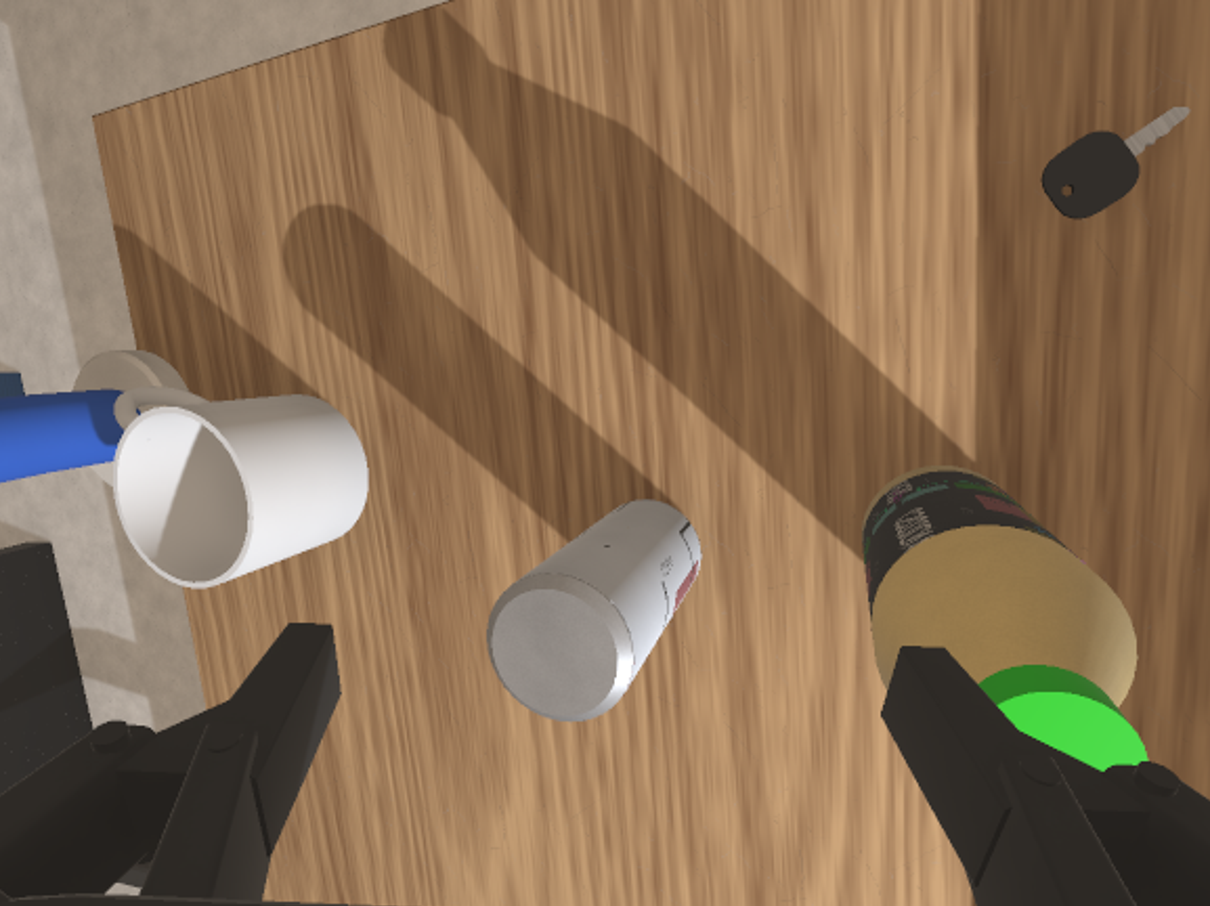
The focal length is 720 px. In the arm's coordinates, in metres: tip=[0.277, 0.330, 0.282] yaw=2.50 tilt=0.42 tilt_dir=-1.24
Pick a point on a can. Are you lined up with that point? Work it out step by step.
Can: at (592, 611)
Going straight down, the gripper lands at: (754, 466)
Error right in the picture ≈ -0.034 m
Error up in the picture ≈ -0.029 m
Picture right, in the arm's axes = (cos(yaw), sin(yaw)) = (cos(2.50), sin(2.50)) = (-0.801, 0.598)
Picture up, in the arm's axes = (-sin(yaw), cos(yaw)) = (-0.598, -0.801)
Move = error right × picture right + error up × picture up = -0.034 × (-0.801, 0.598) + (-0.029) × (-0.598, -0.801) = (0.045, 0.003) m
Goal = tip + move = (0.277, 0.330) + (0.045, 0.003) = (0.322, 0.333) m
Length of the move = √(0.045² + 0.003²) = 0.045 m
Lined up (within 0.02 m)? 0.045 ≥ 0.02, so no
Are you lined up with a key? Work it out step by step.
Key: at (1102, 166)
Going straight down, the gripper lands at: (754, 466)
Error right in the picture ≈ 0.113 m
Error up in the picture ≈ 0.123 m
Picture right, in the arm's axes = (cos(yaw), sin(yaw)) = (cos(2.50), sin(2.50)) = (-0.801, 0.598)
Picture up, in the arm's axes = (-sin(yaw), cos(yaw)) = (-0.598, -0.801)
Move = error right × picture right + error up × picture up = 0.113 × (-0.801, 0.598) + 0.123 × (-0.598, -0.801) = (-0.164, -0.031) m
Goal = tip + move = (0.277, 0.330) + (-0.164, -0.031) = (0.113, 0.299) m
Length of the move = √((-0.164)² + (-0.031)²) = 0.167 m
Lined up (within 0.02 m)? 0.167 ≥ 0.02, so no
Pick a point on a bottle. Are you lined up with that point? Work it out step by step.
Bottle: at (1001, 609)
Going straight down, the gripper lands at: (754, 466)
Error right in the picture ≈ 0.072 m
Error up in the picture ≈ -0.003 m
Picture right, in the arm's axes = (cos(yaw), sin(yaw)) = (cos(2.50), sin(2.50)) = (-0.801, 0.598)
Picture up, in the arm's axes = (-sin(yaw), cos(yaw)) = (-0.598, -0.801)
Move = error right × picture right + error up × picture up = 0.072 × (-0.801, 0.598) + (-0.003) × (-0.598, -0.801) = (-0.056, 0.045) m
Goal = tip + move = (0.277, 0.330) + (-0.056, 0.045) = (0.221, 0.375) m
Length of the move = √((-0.056)² + 0.045²) = 0.072 m
Lined up (within 0.02 m)? 0.072 ≥ 0.02, so no
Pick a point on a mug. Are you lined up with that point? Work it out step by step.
Mug: at (204, 489)
Going straight down, the gripper lands at: (754, 466)
Error right in the picture ≈ -0.299 m
Error up in the picture ≈ -0.035 m
Picture right, in the arm's axes = (cos(yaw), sin(yaw)) = (cos(2.50), sin(2.50)) = (-0.801, 0.598)
Picture up, in the arm's axes = (-sin(yaw), cos(yaw)) = (-0.598, -0.801)
Move = error right × picture right + error up × picture up = -0.299 × (-0.801, 0.598) + (-0.035) × (-0.598, -0.801) = (0.260, -0.151) m
Goal = tip + move = (0.277, 0.330) + (0.260, -0.151) = (0.537, 0.179) m
Length of the move = √(0.260² + (-0.151)²) = 0.301 m
Lined up (within 0.02 m)? 0.301 ≥ 0.02, so no
